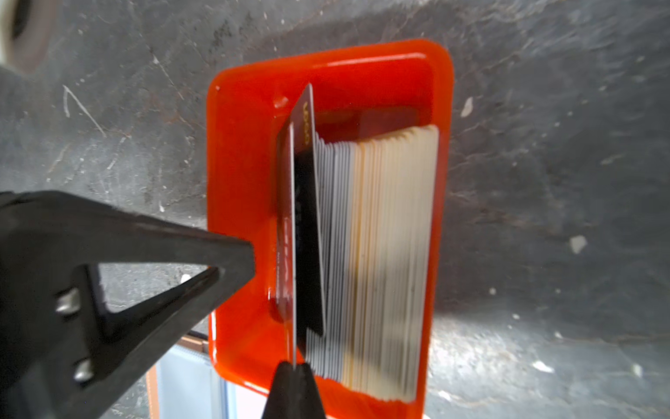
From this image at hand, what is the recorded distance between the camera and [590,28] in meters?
0.114

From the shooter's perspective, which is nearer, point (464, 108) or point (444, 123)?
point (444, 123)

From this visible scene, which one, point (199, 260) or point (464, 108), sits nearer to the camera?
point (199, 260)

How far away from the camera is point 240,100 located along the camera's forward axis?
12.7cm

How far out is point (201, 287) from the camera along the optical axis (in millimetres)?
110

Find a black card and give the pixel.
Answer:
[304,219]

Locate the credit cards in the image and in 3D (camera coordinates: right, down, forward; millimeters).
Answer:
(383, 255), at (15, 15, 100)

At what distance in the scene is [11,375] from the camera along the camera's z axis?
65mm

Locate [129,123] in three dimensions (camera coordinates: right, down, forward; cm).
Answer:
(-15.3, -6.0, 19.6)

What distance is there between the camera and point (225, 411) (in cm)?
18.1

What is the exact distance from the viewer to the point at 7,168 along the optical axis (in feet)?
0.882

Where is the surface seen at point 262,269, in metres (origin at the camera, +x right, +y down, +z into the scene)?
(-0.042, 0.032, 0.159)

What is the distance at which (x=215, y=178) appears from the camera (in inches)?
4.92

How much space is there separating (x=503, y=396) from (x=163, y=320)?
0.142 metres

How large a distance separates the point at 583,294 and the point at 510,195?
42 millimetres

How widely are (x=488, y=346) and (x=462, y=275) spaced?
0.030 metres

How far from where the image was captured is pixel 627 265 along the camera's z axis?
11.8 centimetres

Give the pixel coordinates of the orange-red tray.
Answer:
(346, 56)

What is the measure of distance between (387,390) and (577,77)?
0.123 meters

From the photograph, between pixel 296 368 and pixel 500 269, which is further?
pixel 500 269
